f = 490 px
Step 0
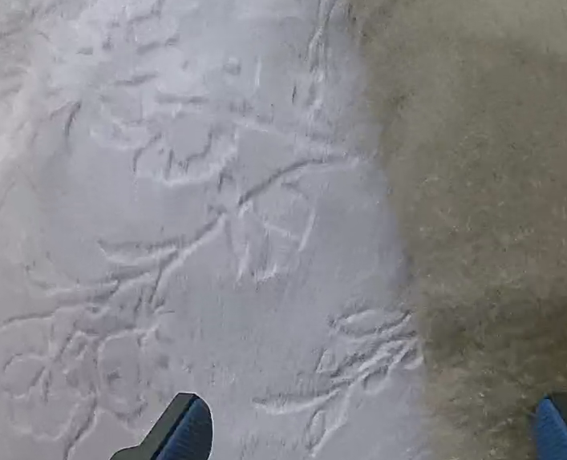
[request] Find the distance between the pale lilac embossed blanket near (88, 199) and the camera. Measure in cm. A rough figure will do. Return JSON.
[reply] {"answer_cm": 17}
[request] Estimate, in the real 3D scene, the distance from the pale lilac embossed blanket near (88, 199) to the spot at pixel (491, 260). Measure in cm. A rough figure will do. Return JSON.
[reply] {"answer_cm": 14}
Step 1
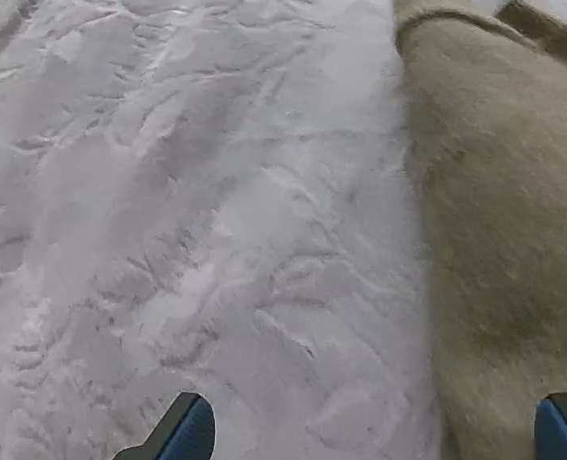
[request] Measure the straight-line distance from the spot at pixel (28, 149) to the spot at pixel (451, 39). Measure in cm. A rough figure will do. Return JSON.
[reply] {"answer_cm": 20}
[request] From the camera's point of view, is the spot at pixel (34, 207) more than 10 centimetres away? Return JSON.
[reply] {"answer": true}
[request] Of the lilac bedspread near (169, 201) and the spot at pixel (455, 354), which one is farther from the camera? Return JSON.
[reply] {"answer": "lilac bedspread near (169, 201)"}
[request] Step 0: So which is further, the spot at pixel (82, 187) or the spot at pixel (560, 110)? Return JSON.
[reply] {"answer": "spot at pixel (82, 187)"}
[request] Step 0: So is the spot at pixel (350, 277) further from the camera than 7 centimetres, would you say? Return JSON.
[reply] {"answer": true}
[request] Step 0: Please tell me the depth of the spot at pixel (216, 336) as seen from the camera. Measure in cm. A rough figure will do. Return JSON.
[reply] {"answer_cm": 15}
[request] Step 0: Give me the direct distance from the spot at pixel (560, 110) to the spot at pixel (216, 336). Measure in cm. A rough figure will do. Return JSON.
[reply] {"answer_cm": 14}
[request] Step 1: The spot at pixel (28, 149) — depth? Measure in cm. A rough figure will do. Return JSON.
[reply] {"answer_cm": 23}
